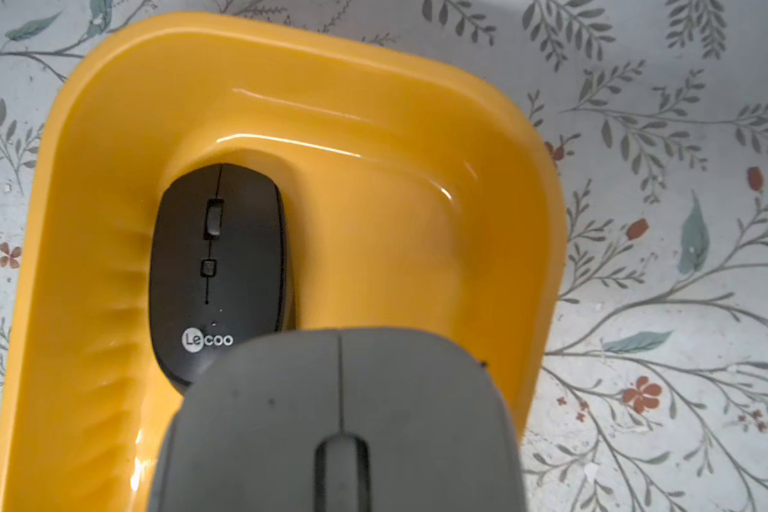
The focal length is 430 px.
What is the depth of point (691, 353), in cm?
19.3
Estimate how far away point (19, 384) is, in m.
0.14
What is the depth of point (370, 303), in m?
0.20
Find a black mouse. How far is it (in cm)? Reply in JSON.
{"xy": [222, 280], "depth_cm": 17.2}
